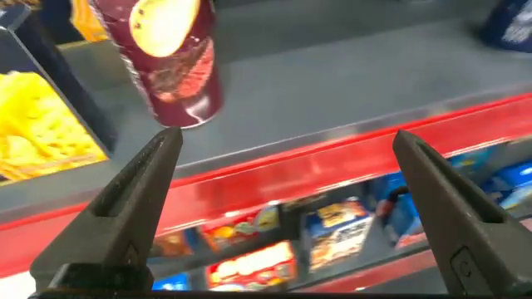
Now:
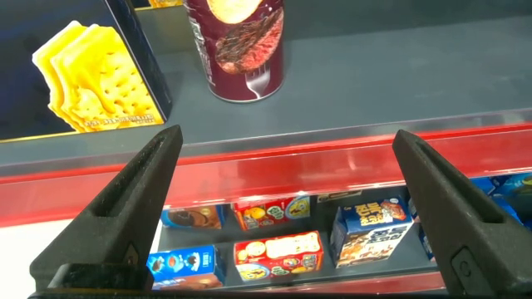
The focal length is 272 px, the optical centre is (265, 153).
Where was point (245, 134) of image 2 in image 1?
[191, 159]
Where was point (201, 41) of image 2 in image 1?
[135, 75]
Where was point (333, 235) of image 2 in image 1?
[302, 241]
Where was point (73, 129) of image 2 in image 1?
[7, 178]
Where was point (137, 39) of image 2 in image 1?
[66, 81]
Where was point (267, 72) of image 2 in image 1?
[205, 98]
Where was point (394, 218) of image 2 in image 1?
[355, 215]
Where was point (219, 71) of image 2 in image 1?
[158, 102]
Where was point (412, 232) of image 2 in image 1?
[375, 226]
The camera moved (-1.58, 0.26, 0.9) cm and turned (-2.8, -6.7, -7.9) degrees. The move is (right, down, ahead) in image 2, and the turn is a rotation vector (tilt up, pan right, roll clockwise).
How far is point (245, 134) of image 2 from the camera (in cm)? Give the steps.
Same point in image 1: (191, 159)
Lens distortion: small
Without the rotation = (191, 159) rotated by (2.8, 6.7, 7.9) degrees = (225, 138)
Parallax in x = 225 - 245 = -20 px
Pixels from centre = 225 - 265 = -40 px
Depth = (focal length * move right - pixels from centre * move ahead) / parallax = (272 * (-1.58) - (-40) * 0.9) / (-20) = (-429.76 - (-36)) / (-20) = -393.76 / (-20) = 19.7 cm
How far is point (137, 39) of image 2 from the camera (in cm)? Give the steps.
Same point in image 1: (66, 81)
Lens distortion: small
Without the rotation = (66, 81) rotated by (2.8, 6.7, 7.9) degrees = (120, 49)
Parallax in x = 120 - 137 = -17 px
Pixels from centre = 120 - 265 = -145 px
Depth = (focal length * move right - pixels from centre * move ahead) / parallax = (272 * (-1.58) - (-145) * 0.9) / (-17) = (-429.76 - (-130.5)) / (-17) = -299.26 / (-17) = 17.6 cm
